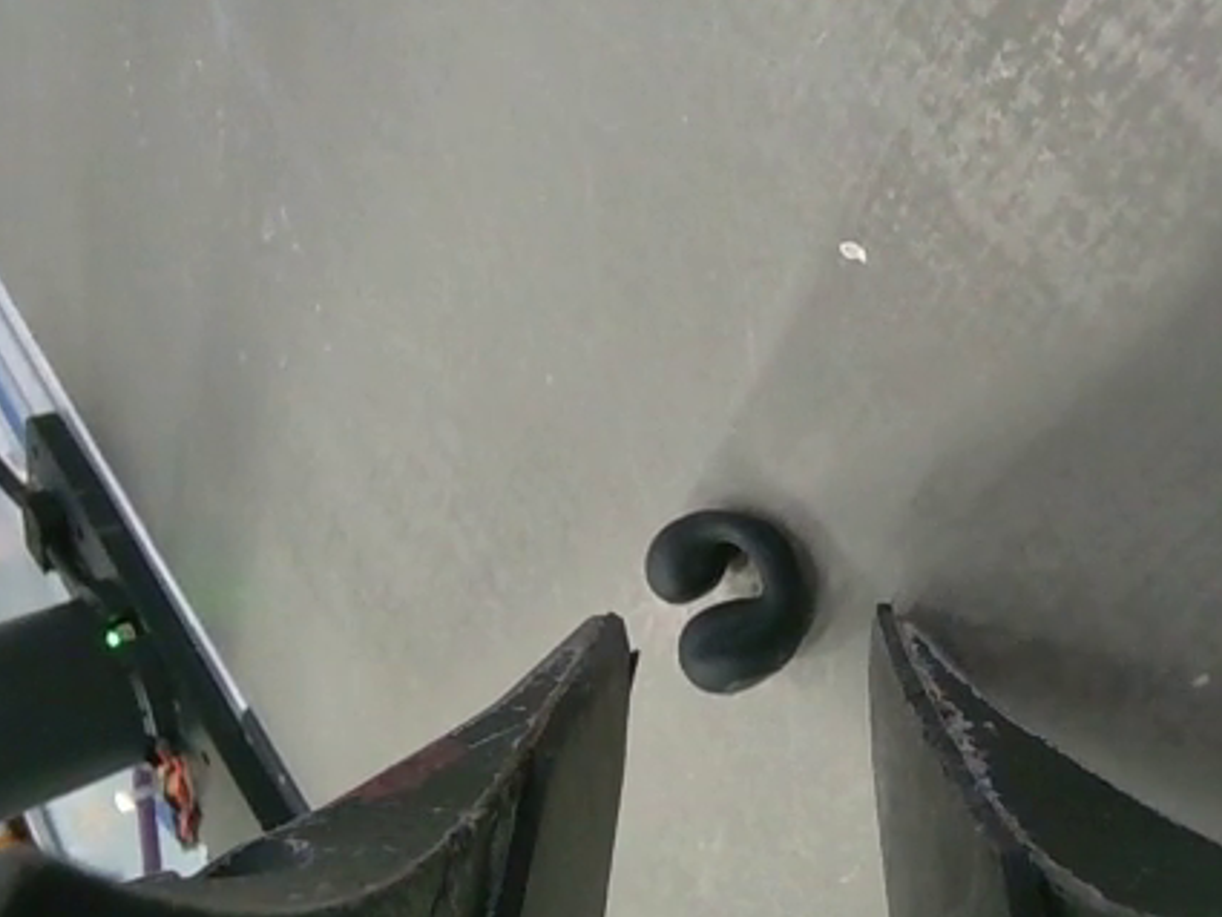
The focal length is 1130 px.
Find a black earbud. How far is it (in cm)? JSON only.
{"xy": [743, 639], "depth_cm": 15.7}
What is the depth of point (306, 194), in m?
0.229
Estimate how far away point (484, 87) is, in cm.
17.7
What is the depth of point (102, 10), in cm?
27.5
